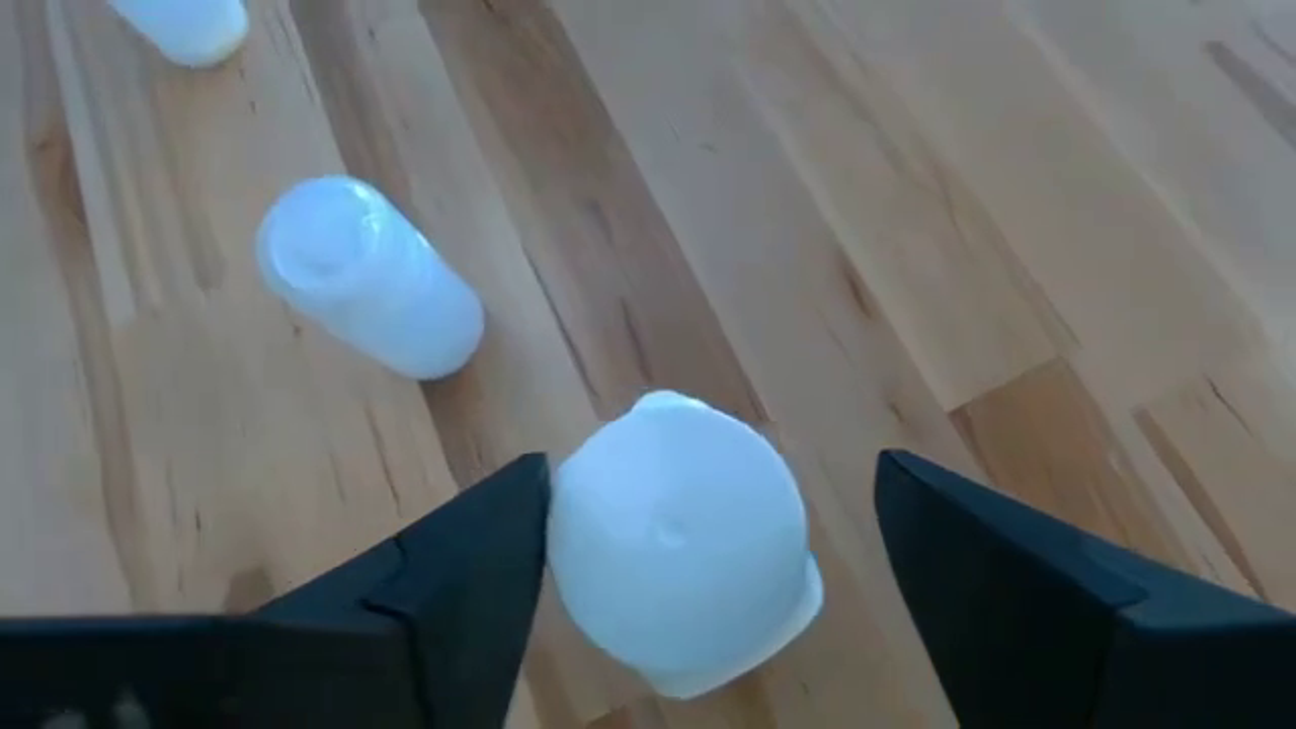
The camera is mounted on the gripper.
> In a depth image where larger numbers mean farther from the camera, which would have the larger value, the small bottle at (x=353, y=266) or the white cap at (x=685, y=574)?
The small bottle
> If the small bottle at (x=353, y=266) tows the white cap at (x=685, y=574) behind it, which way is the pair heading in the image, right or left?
Left
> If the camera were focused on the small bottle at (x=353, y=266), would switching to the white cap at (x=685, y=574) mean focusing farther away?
No
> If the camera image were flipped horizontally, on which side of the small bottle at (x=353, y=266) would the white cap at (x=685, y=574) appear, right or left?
Left
